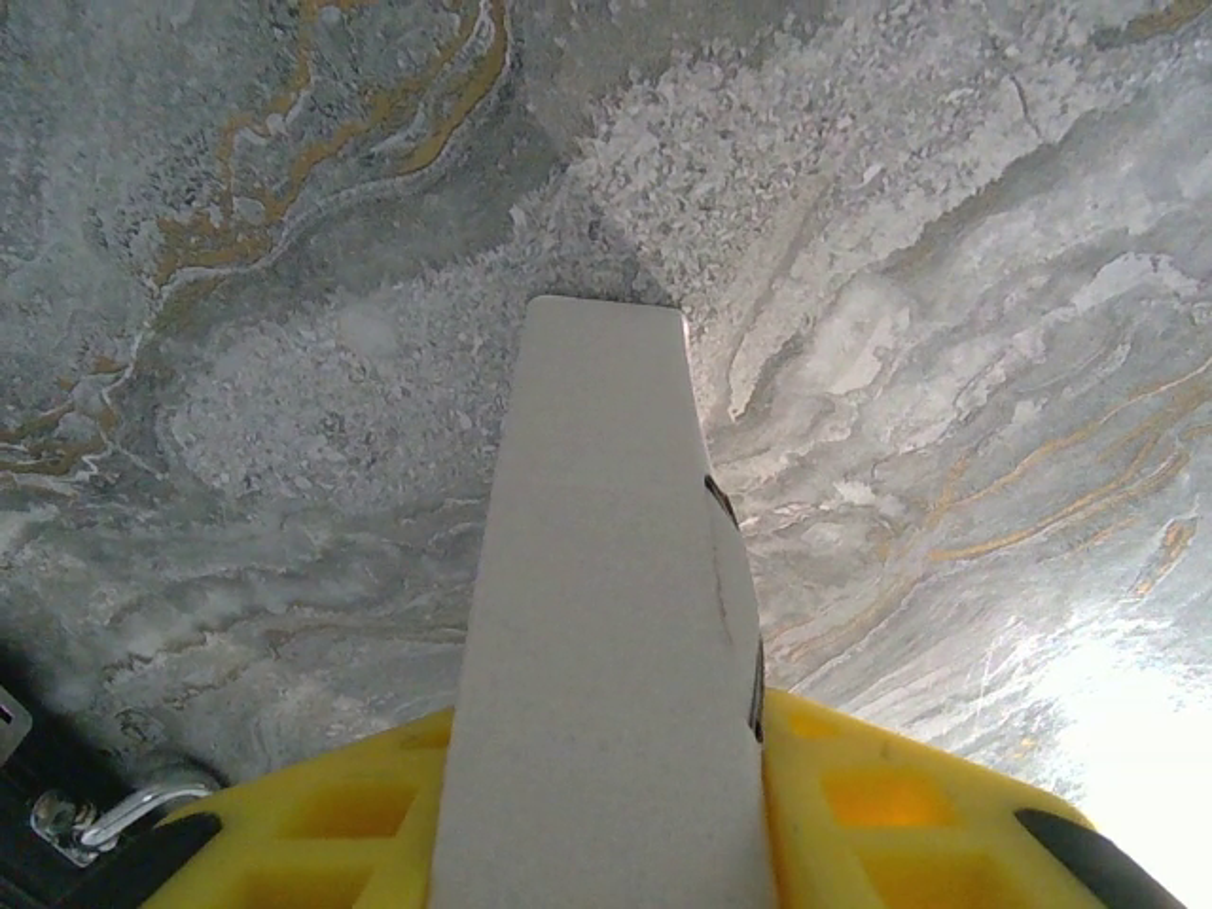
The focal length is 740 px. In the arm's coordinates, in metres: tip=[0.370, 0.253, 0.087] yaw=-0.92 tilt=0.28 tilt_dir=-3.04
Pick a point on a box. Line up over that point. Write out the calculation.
Box: pixel (606, 625)
Spot straight below the gripper: (664, 407)
Offset right in the image ≈ -0.001 m
Offset up in the image ≈ 0.022 m (as if seen from straight overhead; perspective puts the point's pixel below the landing spot)
Image right, in the arm's axes = (cos(yaw), sin(yaw)) = (cos(-0.92), sin(-0.92)) = (0.606, -0.796)
Image up, in the arm's axes = (-sin(yaw), cos(yaw)) = (0.796, 0.606)
Move = offset right × image right + offset up × image up = -0.001 × (0.606, -0.796) + 0.022 × (0.796, 0.606) = (0.017, 0.014) m
New position = tip + move = (0.370, 0.253) + (0.017, 0.014) = (0.387, 0.267) m
Distance to move = √(0.017² + 0.014²) = 0.022 m
Lined up to begin with (within 0.02 m)? 0.022 ≥ 0.02, so no
